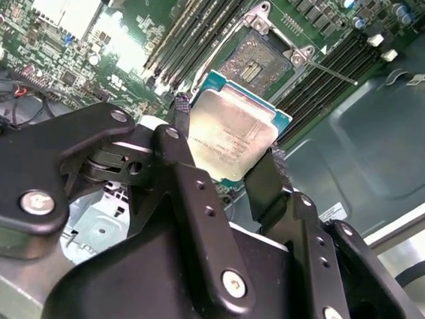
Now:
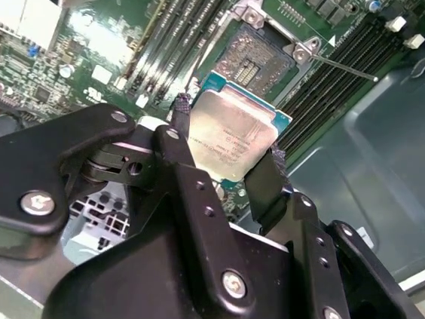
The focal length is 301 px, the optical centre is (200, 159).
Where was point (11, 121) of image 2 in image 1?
[36, 101]
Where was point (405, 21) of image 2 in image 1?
[383, 38]
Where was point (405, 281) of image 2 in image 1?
[368, 238]
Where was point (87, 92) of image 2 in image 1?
[110, 79]
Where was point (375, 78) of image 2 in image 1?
[356, 83]
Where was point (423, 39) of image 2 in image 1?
[396, 54]
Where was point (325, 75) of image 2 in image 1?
[316, 78]
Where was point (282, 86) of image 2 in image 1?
[279, 85]
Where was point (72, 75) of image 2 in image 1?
[99, 63]
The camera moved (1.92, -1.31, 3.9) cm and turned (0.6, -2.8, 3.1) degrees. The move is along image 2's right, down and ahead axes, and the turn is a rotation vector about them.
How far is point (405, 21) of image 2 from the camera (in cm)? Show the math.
In image 1: (383, 38)
Lens distortion: small
With the camera's turn undone = (383, 38) rotated by (-0.6, 2.8, -3.1) degrees = (396, 28)
Shift in x = 396 - 405 = -9 px, too small to triangulate
Estimated depth ≈ 19.6 cm
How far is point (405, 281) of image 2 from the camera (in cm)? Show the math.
In image 1: (368, 238)
Lens distortion: small
With the camera's turn undone = (368, 238) rotated by (-0.6, 2.8, -3.1) degrees = (393, 234)
Shift in y = 234 - 281 = -47 px
Pixels from centre = 234 - 159 = 75 px
Depth = (focal length · move down - pixels from centre · move ahead) / shift = (301 · (-1.31) - 75 · 3.9) / (-47) = (-394.31 - 292.5) / (-47) = -686.81 / (-47) = 14.6 cm
